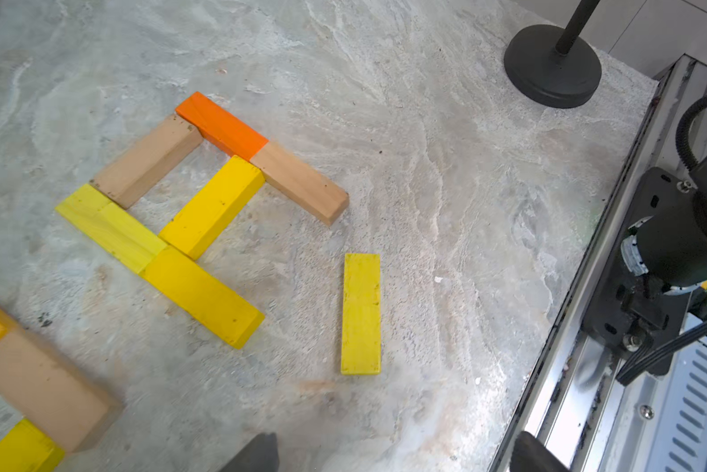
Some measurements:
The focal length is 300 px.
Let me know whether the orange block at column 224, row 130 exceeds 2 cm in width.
Yes.
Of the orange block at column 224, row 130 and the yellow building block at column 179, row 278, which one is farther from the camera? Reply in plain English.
The orange block is more distant.
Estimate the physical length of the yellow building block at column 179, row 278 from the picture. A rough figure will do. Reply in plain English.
9 cm end to end.
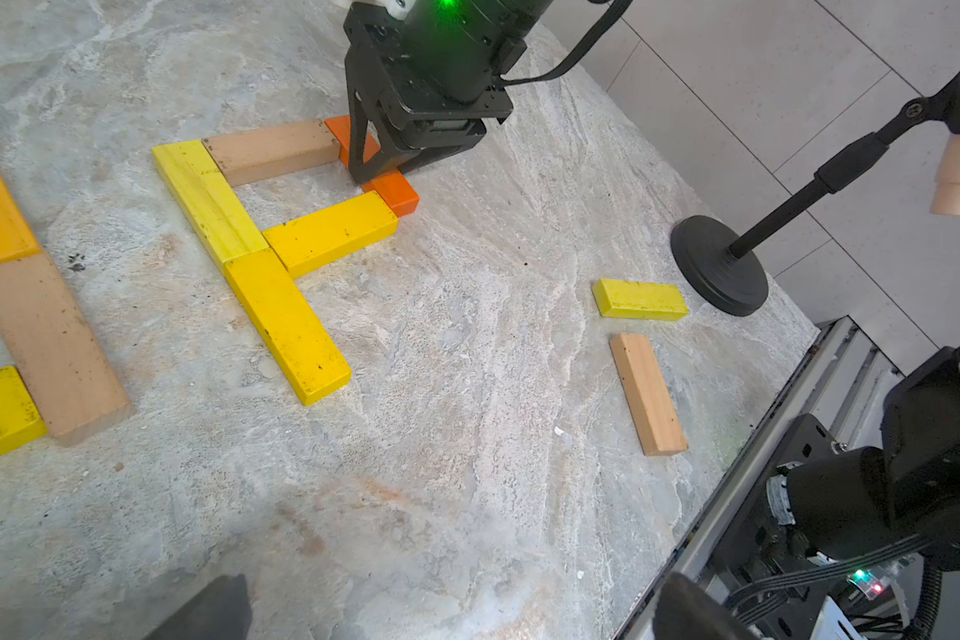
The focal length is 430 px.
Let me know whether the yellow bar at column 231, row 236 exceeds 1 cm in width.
Yes.
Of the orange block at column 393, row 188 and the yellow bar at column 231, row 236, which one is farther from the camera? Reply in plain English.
The orange block is more distant.
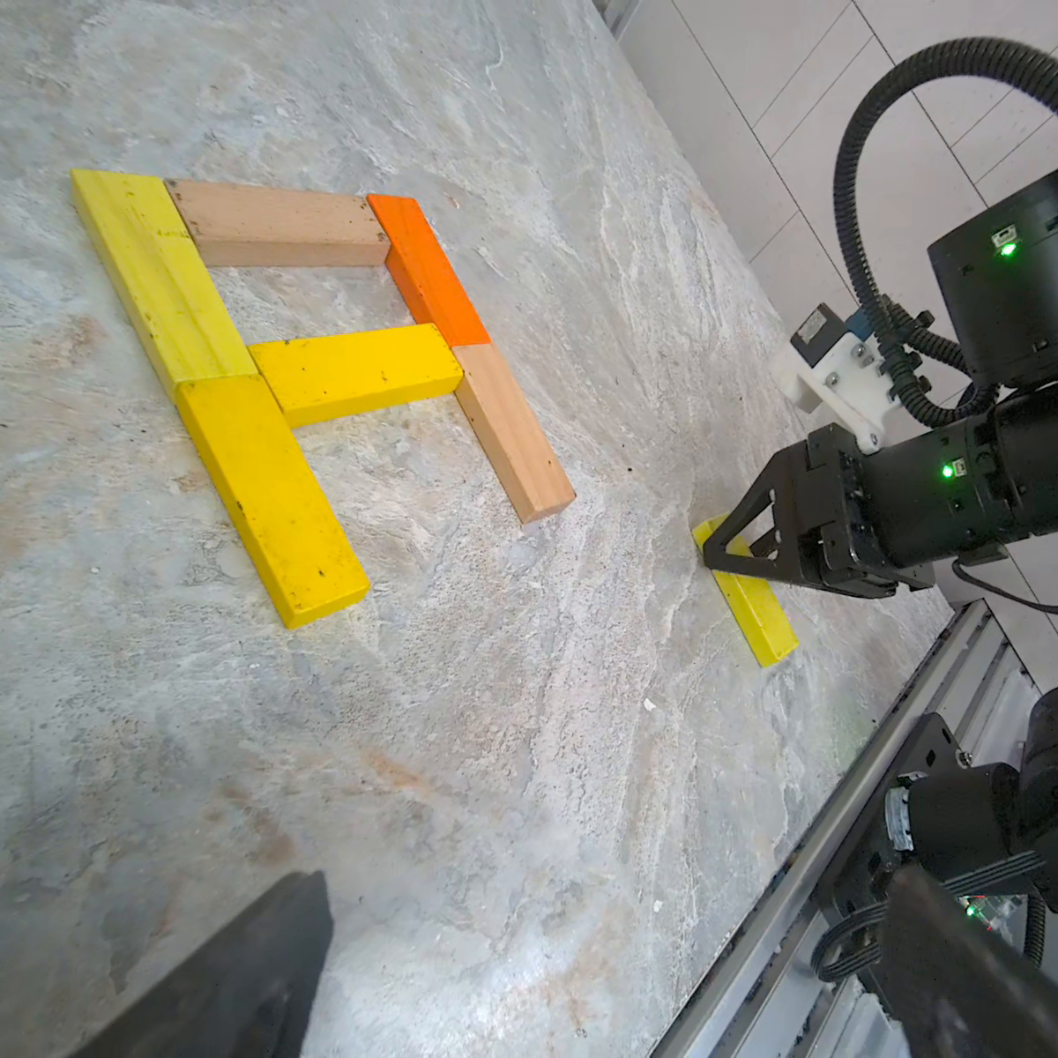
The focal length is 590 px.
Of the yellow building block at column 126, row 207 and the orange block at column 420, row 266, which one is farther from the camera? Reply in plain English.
The orange block is more distant.
